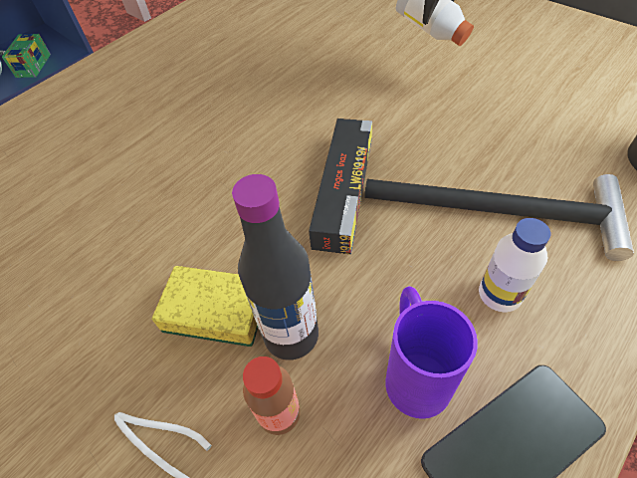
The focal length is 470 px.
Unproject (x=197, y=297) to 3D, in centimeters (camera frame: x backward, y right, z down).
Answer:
(-49.9, -12.9, 6.2)

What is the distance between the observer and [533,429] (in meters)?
0.425

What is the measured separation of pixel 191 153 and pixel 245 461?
0.426 metres

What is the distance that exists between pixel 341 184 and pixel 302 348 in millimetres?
208

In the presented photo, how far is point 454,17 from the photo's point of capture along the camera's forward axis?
2.023 ft

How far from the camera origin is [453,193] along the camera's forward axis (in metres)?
0.570

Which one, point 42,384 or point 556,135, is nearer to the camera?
point 42,384

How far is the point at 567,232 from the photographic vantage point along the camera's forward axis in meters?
0.557

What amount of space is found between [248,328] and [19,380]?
0.250m

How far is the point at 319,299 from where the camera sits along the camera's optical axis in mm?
525

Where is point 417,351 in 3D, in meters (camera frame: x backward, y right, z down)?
(-0.469, 0.099, 0.112)

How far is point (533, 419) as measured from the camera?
430mm

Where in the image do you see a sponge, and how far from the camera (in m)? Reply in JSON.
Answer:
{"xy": [206, 307], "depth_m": 0.491}

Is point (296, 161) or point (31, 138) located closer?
point (296, 161)

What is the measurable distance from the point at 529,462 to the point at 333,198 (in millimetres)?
331

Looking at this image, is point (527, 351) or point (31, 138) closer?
point (527, 351)

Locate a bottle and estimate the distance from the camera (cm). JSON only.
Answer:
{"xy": [275, 272], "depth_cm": 36.1}

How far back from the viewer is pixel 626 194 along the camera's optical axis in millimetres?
585

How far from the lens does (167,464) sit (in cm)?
42.9

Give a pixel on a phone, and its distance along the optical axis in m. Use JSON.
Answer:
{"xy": [519, 433], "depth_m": 0.424}
